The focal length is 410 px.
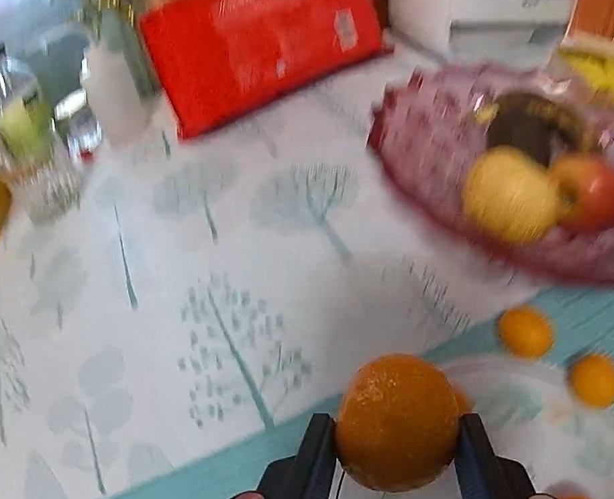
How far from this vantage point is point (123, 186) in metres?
0.41

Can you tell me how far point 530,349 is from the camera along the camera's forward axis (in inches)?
8.45

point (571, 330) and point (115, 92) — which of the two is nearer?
point (571, 330)

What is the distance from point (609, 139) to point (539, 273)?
0.761 ft

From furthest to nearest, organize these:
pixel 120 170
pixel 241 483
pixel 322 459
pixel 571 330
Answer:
1. pixel 120 170
2. pixel 571 330
3. pixel 241 483
4. pixel 322 459

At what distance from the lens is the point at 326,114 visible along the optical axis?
438 mm

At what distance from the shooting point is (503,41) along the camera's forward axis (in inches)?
19.26

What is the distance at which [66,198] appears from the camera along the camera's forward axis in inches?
16.30

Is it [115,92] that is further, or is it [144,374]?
[115,92]

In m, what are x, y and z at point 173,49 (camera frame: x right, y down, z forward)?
(-0.143, -0.207, 0.374)

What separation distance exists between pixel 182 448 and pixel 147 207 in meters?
0.23

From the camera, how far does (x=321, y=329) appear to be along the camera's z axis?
26.7cm

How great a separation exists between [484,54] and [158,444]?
23.09 inches

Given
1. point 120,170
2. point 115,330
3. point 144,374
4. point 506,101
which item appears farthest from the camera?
point 120,170

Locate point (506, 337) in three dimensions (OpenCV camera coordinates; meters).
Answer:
(0.120, 0.051, 0.224)

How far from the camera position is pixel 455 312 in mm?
260

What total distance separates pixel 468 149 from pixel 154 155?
330 mm

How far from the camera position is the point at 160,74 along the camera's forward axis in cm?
38.8

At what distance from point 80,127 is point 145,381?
38.7cm

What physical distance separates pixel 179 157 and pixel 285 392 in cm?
29.2

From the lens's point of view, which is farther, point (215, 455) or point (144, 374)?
point (144, 374)

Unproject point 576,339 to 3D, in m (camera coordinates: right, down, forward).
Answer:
(0.180, 0.056, 0.230)

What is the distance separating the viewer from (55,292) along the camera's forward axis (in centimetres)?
33.3
